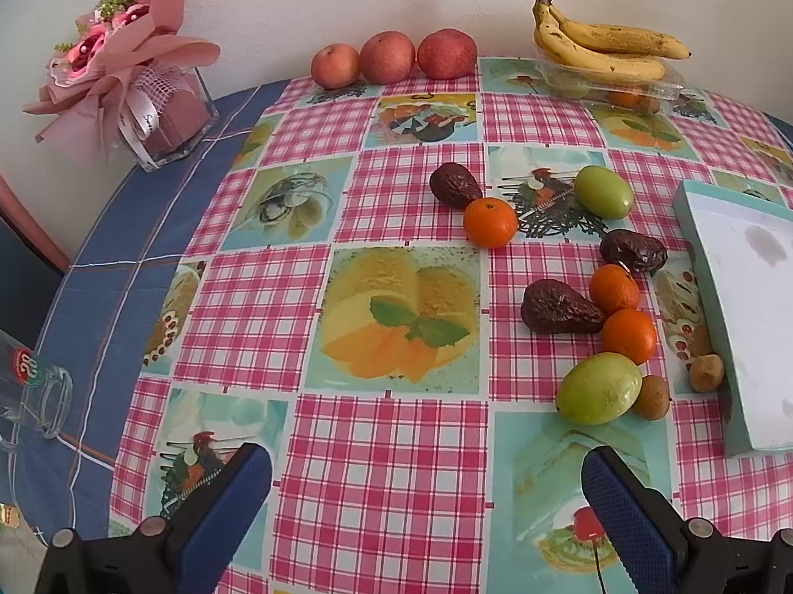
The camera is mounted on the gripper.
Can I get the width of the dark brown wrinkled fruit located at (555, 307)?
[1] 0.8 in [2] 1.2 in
2
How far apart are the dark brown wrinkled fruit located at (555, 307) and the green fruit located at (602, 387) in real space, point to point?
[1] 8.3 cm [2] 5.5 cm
2
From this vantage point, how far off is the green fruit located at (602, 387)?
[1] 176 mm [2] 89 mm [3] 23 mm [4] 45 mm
1
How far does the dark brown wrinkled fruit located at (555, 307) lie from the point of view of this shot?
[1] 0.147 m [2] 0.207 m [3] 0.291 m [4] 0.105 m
2
